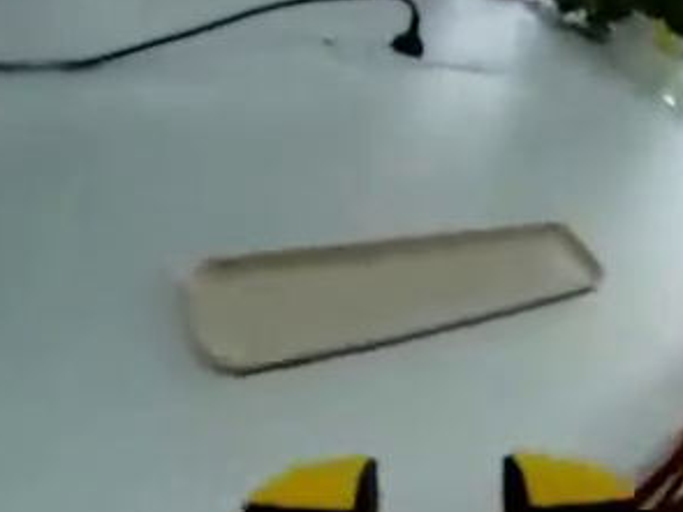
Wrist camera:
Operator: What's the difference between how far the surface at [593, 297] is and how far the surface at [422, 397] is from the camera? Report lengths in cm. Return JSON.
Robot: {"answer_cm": 6.9}
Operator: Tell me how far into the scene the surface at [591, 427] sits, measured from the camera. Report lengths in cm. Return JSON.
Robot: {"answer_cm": 18.6}
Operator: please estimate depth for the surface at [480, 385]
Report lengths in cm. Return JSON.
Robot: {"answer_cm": 19.4}
